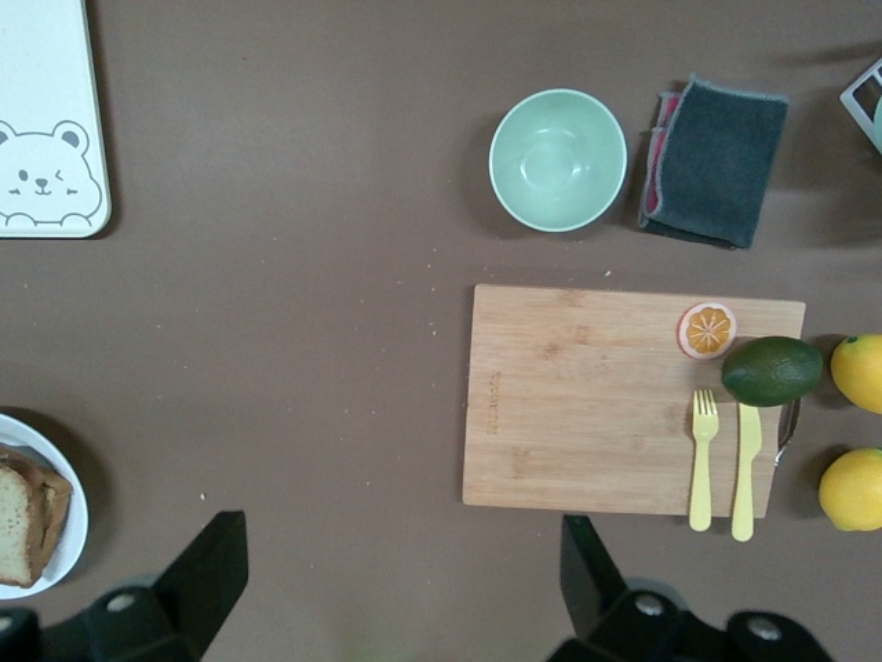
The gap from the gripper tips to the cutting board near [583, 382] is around 405 millimeters.
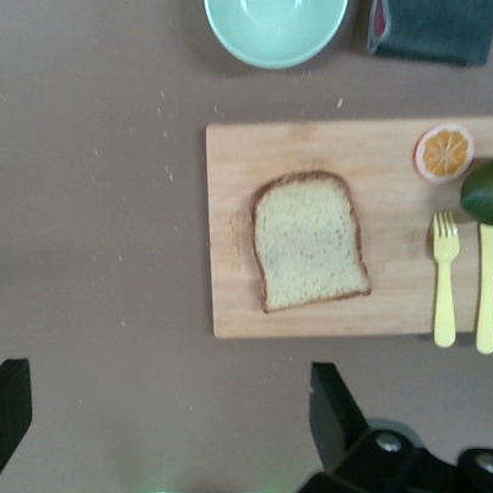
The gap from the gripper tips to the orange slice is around 395 millimeters.
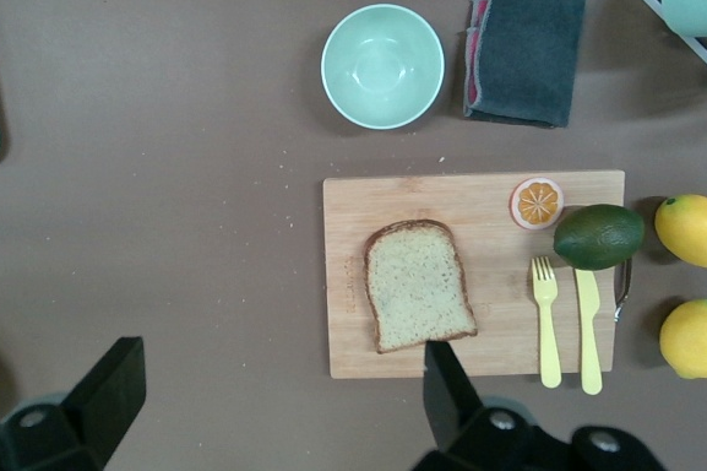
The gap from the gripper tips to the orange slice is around 427 millimeters.
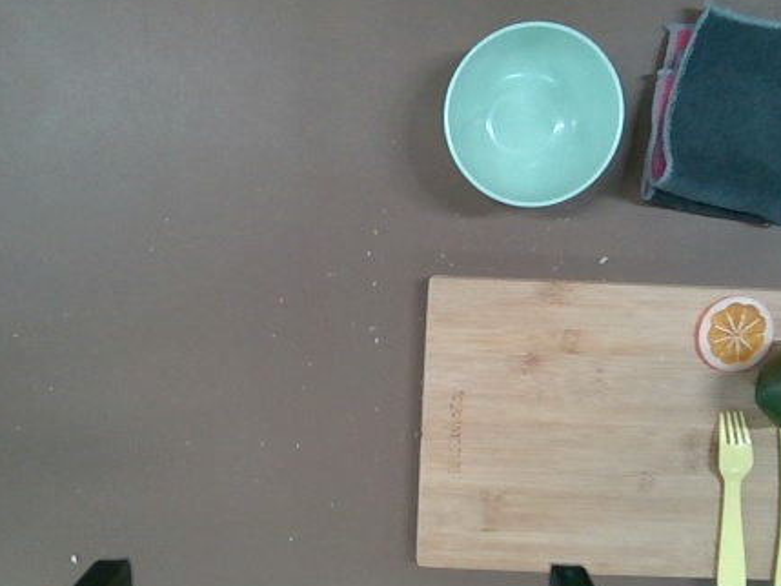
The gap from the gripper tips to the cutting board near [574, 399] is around 405 millimeters.
